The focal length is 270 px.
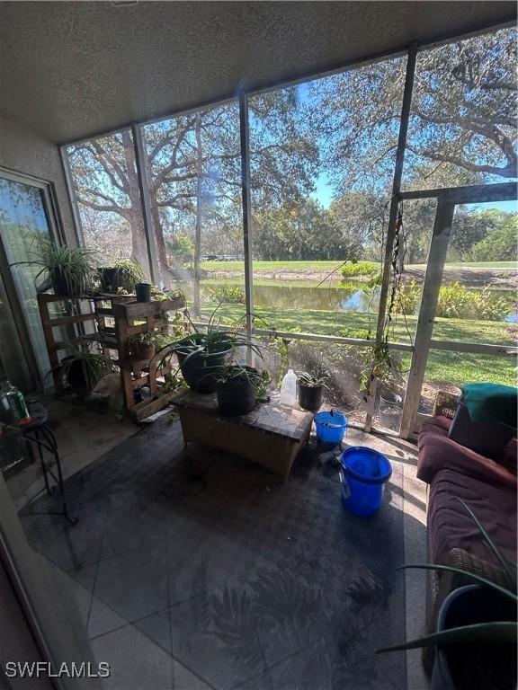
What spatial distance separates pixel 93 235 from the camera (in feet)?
9.19

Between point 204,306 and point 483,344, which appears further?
point 204,306

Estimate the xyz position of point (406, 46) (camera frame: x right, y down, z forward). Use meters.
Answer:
(0.82, -1.66, 1.50)

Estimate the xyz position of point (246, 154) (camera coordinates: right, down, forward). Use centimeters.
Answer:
(-9, -142, 201)

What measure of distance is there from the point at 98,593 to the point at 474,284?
2352 mm

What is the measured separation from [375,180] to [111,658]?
2.58 metres

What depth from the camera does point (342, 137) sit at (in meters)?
1.76

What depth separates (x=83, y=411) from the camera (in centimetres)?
234

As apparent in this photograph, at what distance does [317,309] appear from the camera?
210 cm

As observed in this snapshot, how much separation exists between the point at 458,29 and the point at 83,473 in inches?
127

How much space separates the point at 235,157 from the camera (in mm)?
2062

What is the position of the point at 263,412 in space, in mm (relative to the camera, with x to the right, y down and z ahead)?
(25, 419, 1664)

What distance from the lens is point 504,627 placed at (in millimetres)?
506

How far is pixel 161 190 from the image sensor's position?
2.35 meters

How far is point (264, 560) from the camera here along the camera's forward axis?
1203 millimetres

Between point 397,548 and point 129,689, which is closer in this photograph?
point 129,689

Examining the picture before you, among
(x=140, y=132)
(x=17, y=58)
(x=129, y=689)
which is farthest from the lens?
(x=140, y=132)

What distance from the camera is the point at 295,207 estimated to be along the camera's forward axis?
6.47ft

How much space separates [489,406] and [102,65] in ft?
8.46

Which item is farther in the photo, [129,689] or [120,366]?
[120,366]

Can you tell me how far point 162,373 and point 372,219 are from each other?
6.85 feet

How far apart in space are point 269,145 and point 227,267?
916 millimetres

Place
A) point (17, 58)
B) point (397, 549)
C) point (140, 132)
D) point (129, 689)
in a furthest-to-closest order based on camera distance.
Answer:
1. point (140, 132)
2. point (17, 58)
3. point (397, 549)
4. point (129, 689)
